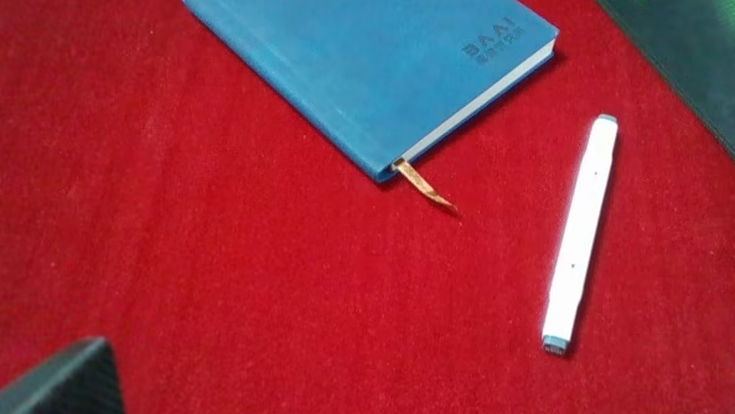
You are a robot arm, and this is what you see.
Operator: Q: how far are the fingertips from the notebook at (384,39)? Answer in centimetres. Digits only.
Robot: 37.3
